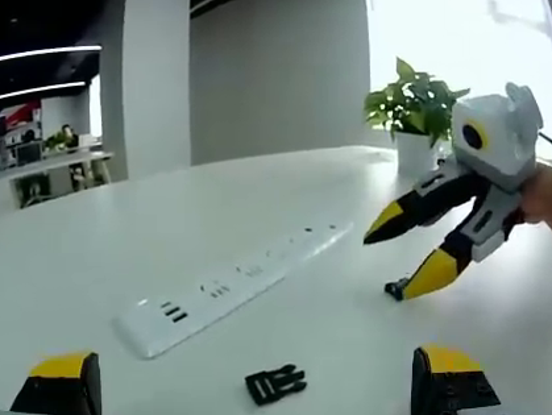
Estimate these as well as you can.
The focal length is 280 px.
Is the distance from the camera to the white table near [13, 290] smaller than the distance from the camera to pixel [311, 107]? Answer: yes
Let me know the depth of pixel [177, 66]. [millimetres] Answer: 2249
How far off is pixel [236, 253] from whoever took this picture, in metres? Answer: 0.293
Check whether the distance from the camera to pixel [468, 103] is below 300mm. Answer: yes
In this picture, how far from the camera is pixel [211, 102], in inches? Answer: 122.6
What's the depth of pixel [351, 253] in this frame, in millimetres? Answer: 298
